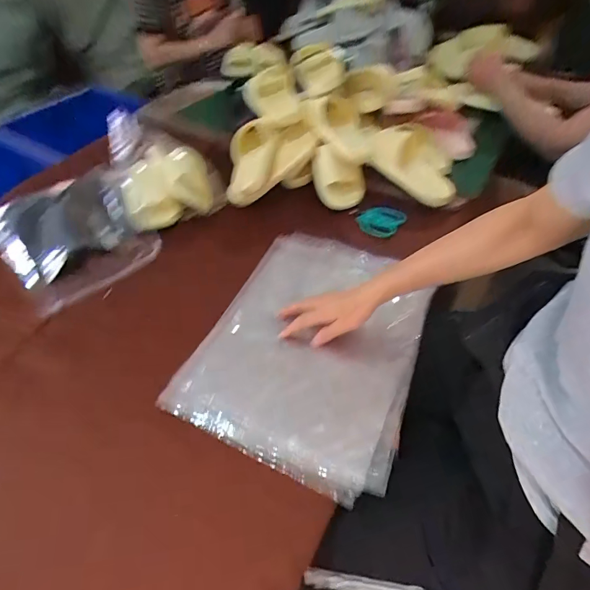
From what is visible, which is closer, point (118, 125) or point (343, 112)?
point (118, 125)

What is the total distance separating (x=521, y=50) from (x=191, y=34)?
1.21m

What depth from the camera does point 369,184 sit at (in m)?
0.88

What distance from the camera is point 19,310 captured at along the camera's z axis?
2.188 ft

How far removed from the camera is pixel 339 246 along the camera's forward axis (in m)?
0.76

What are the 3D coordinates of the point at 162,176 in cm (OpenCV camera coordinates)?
(-27.7, -24.7, 81.8)

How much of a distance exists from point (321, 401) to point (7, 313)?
0.55 meters

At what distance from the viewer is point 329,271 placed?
722 millimetres

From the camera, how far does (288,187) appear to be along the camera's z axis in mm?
908

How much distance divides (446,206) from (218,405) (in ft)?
2.12

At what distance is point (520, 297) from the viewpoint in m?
0.51

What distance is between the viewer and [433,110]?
3.381 feet

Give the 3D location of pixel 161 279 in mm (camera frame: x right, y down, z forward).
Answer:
(-259, -30, 759)

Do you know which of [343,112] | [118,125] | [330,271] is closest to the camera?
[330,271]

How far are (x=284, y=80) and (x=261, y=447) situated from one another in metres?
0.89

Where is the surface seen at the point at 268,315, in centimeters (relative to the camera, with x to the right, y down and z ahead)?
(-4.4, 3.4, 65.7)

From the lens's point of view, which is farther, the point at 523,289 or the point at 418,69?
the point at 418,69

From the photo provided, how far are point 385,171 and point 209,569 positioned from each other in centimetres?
80.1

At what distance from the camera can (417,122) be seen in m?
0.99

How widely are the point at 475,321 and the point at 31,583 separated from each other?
64.1 cm

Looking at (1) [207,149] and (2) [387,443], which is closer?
(2) [387,443]

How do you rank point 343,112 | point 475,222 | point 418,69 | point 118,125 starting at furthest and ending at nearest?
point 418,69
point 343,112
point 118,125
point 475,222

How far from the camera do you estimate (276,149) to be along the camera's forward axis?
889 millimetres
